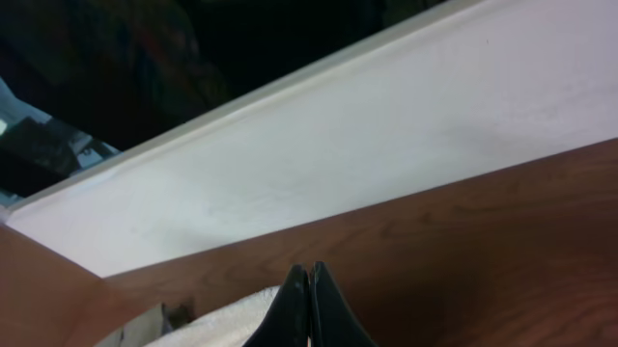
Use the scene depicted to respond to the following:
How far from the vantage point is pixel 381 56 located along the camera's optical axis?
1.718 ft

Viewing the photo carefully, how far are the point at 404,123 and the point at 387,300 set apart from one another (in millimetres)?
349

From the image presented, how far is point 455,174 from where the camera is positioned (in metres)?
0.693

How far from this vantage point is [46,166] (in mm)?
834

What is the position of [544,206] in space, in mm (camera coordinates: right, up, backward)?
(459, -67, -598)

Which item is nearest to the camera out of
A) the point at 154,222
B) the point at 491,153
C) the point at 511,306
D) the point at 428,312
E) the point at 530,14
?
the point at 530,14

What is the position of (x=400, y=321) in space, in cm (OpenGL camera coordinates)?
(17.4, -27.7, -57.6)

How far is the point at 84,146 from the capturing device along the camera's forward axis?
785 mm

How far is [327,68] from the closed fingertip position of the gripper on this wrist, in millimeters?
505

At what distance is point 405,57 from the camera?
1.713 feet

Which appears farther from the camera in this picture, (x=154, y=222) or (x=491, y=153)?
(x=154, y=222)

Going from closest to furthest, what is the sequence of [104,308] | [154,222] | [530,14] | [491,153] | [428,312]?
1. [530,14]
2. [428,312]
3. [491,153]
4. [154,222]
5. [104,308]

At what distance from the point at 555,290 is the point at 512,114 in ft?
1.021

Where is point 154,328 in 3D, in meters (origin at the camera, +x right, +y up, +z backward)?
(-0.355, -0.365, -0.726)

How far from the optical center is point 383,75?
54.7 centimetres

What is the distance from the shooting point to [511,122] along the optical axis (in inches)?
23.41

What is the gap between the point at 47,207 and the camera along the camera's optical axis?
0.877 meters

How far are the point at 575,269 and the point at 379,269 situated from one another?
0.331m

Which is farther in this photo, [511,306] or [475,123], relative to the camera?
[475,123]

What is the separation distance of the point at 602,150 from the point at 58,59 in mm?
1164

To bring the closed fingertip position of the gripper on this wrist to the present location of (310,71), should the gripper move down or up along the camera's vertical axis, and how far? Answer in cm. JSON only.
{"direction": "up", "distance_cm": 21.7}

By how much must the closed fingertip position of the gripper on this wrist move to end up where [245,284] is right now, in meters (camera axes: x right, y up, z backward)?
(-0.157, -0.259, -0.718)

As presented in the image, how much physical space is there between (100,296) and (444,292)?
110.9cm

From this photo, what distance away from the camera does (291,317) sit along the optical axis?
63 millimetres

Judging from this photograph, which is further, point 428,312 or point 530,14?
point 428,312

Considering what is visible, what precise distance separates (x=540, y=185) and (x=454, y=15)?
398mm

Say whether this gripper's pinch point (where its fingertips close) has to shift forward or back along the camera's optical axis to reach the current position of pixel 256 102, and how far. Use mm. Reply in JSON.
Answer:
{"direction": "forward", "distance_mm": 509}
